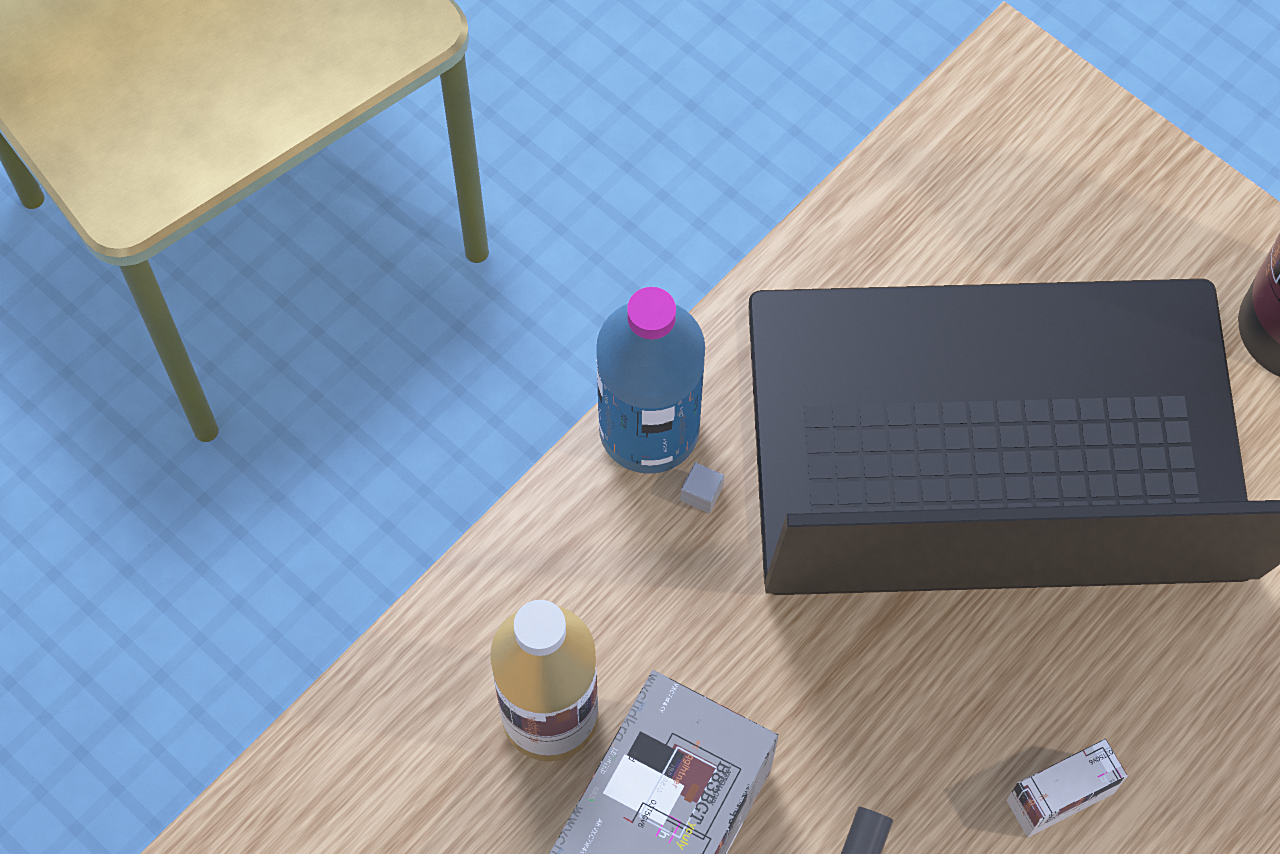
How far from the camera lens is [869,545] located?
4.445 ft

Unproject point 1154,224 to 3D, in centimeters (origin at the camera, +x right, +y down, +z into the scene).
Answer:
(37.1, -14.6, 161.7)

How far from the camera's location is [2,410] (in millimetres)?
2568

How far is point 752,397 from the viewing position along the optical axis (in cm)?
156.1

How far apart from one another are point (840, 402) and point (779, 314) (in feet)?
0.26

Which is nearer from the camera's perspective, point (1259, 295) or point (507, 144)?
point (1259, 295)

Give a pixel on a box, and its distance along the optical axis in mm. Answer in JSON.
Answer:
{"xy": [1066, 787], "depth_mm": 1404}

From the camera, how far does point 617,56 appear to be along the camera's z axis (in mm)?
2762

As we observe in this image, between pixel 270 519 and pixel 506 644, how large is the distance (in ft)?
4.04

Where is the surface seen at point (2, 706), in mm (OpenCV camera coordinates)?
(-690, 303, 2427)

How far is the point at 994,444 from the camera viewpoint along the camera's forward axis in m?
1.53

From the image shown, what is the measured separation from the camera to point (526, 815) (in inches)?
56.77

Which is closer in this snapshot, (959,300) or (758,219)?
(959,300)

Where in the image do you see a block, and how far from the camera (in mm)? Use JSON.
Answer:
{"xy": [702, 487], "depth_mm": 1510}

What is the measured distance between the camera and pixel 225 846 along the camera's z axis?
1433 millimetres

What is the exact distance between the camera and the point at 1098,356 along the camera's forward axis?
1.56 m

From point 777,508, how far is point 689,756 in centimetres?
21.4

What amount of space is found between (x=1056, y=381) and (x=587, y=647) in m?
0.42
